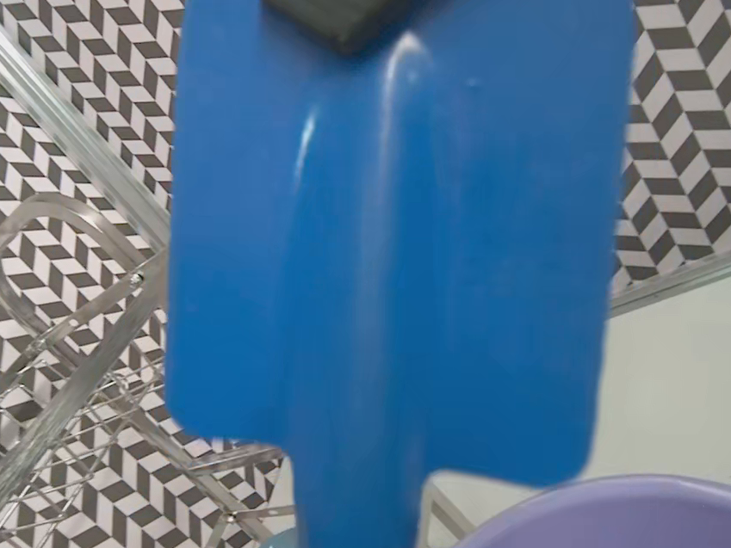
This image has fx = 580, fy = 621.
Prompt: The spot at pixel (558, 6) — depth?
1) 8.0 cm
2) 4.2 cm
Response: 1

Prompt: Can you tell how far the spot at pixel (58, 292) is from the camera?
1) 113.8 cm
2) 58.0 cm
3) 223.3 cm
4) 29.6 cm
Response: 2

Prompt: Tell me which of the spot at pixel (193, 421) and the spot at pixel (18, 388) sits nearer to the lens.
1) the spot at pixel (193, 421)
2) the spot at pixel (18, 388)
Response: 1

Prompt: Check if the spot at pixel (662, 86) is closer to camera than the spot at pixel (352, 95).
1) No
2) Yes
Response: 1

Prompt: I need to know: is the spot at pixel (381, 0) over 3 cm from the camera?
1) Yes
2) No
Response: 1

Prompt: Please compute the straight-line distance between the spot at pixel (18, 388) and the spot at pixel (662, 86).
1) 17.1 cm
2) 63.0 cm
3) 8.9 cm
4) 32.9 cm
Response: 2

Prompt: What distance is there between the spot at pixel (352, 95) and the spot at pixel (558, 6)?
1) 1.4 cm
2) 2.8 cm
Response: 2

